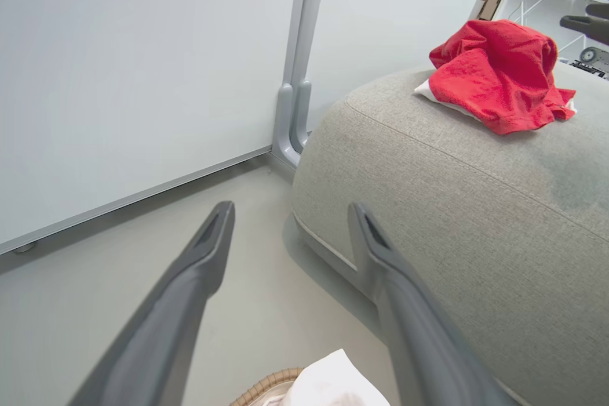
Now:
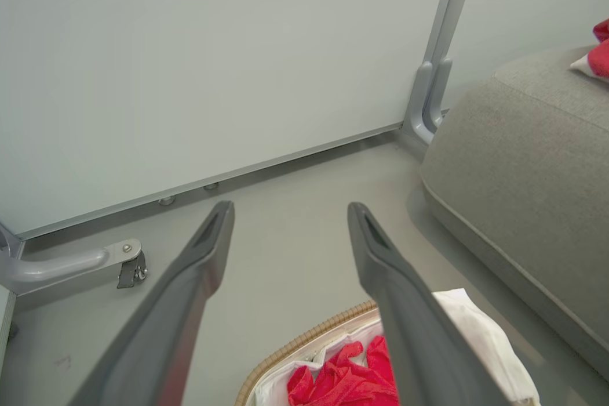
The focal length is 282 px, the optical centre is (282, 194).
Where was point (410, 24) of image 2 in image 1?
[264, 43]
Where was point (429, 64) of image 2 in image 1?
[289, 86]
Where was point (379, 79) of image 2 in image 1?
[238, 101]
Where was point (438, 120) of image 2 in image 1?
[305, 142]
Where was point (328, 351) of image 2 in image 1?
out of view
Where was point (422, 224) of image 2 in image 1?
[300, 255]
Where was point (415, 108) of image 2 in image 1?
[281, 131]
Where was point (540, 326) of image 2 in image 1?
hidden
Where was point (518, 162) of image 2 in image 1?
[378, 193]
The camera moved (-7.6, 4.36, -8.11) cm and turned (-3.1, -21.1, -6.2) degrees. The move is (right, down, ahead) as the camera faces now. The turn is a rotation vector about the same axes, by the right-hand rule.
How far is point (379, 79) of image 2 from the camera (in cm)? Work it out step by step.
In image 1: (238, 101)
Lens distortion: small
Corrected for the turn = (238, 101) rotated by (3.1, 21.1, 6.2) degrees = (355, 83)
Disparity in x = 355 - 379 = -24 px
Pixels from centre = 355 - 282 = 73 px
Depth = (focal length * move right - pixels from centre * move ahead) / disparity = (282 * (-7.6) - 73 * (-8.11)) / (-24) = (-2143.2 - (-592.03)) / (-24) = -1551.17 / (-24) = 64.6 cm
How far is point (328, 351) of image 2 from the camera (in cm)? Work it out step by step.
In image 1: out of view, so can't triangulate
Depth ≈ 34.3 cm
